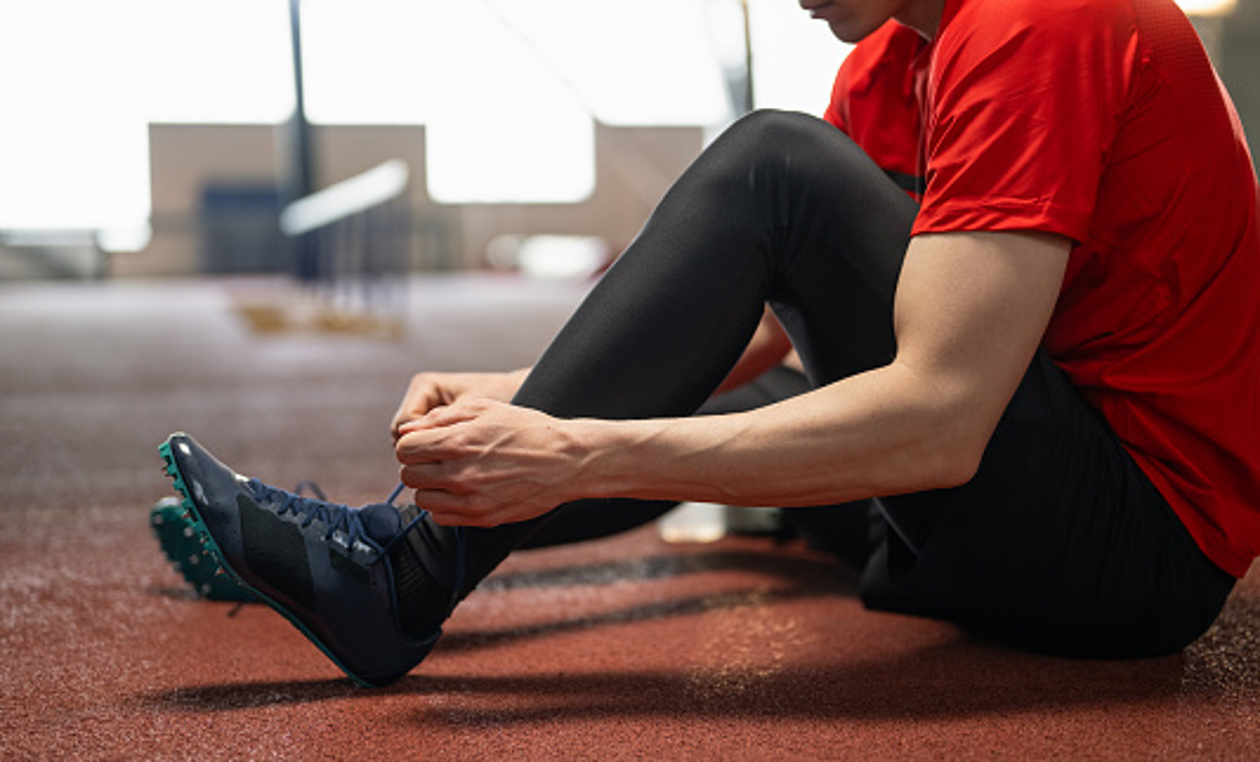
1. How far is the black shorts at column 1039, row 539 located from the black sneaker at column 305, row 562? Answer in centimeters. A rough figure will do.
60 cm.
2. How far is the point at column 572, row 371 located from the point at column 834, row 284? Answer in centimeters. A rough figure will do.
22 cm.
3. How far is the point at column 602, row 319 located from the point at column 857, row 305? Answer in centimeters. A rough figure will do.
21 cm.
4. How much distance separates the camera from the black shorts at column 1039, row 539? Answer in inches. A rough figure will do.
60 in.
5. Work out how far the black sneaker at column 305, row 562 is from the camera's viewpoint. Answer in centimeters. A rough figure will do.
154 cm.
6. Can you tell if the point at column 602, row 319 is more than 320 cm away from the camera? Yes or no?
No.
